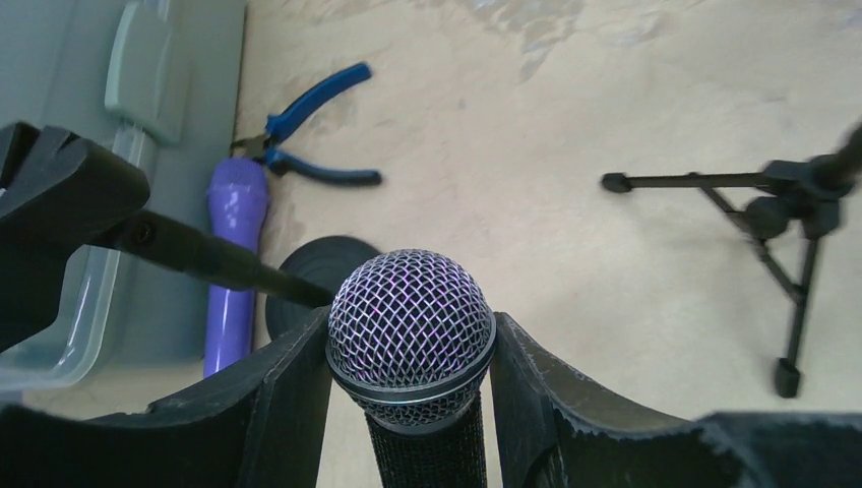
If the black-silver microphone near x=412, y=320 slides right in the image, does the sideways gap between it and the purple microphone near x=231, y=323 get smaller?
Answer:
no
If the purple microphone near x=231, y=323 is struck on the side facing away from the black-silver microphone near x=412, y=320, which way does it get knocked from the camera's view, left or right?
Answer:
right
